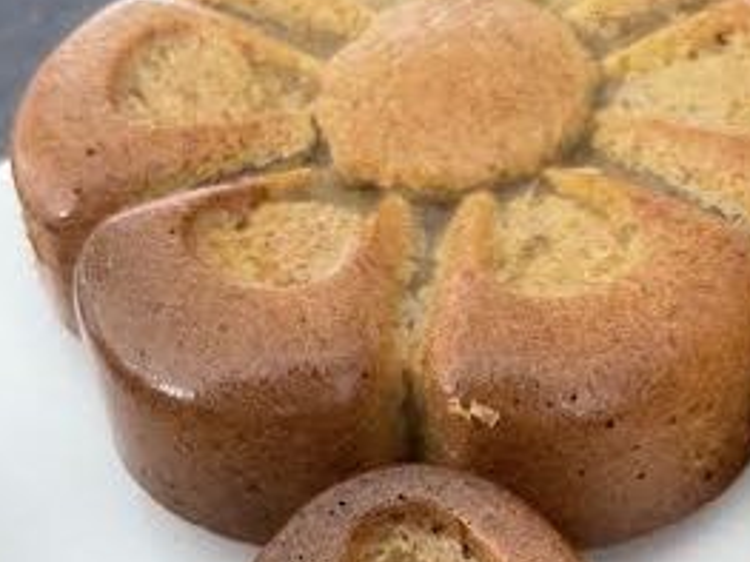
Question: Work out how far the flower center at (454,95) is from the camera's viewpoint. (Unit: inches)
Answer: 11.2

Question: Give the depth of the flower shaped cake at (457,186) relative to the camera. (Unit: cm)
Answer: 28.4

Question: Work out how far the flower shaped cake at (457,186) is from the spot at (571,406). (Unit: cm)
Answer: 2.5

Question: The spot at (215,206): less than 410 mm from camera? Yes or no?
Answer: Yes.

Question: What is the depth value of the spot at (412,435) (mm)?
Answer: 280

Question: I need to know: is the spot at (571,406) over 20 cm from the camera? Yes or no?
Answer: Yes.

